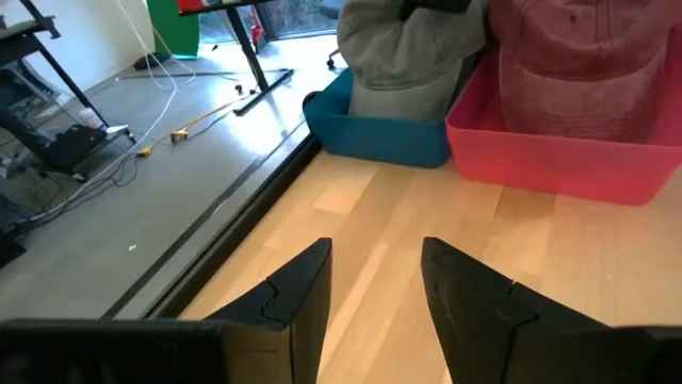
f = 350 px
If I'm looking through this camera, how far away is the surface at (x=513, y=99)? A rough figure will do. 38 centimetres
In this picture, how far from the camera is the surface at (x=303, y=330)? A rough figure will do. 6 centimetres
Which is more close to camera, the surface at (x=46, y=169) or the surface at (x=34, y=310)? the surface at (x=34, y=310)
